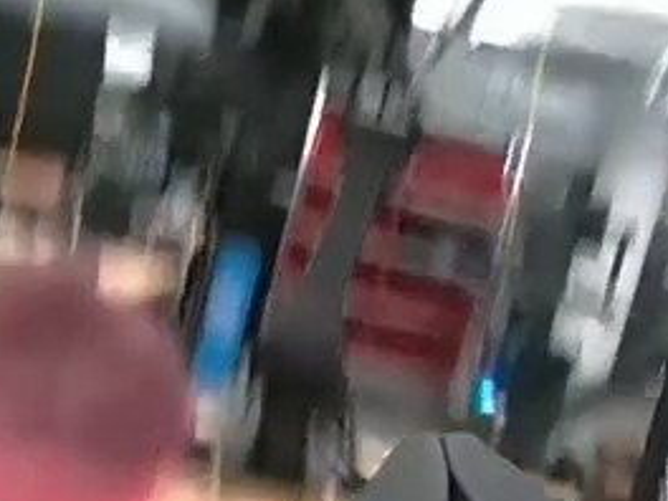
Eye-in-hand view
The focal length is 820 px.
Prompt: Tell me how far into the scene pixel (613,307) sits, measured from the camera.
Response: That's 475.8 cm.

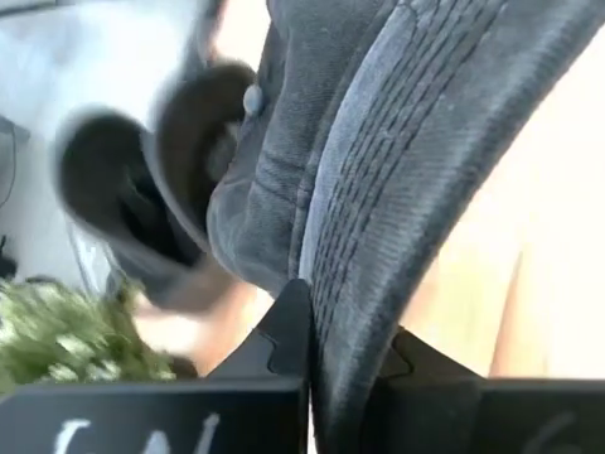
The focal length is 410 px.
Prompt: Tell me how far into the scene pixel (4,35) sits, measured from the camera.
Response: That's 285.5 cm.

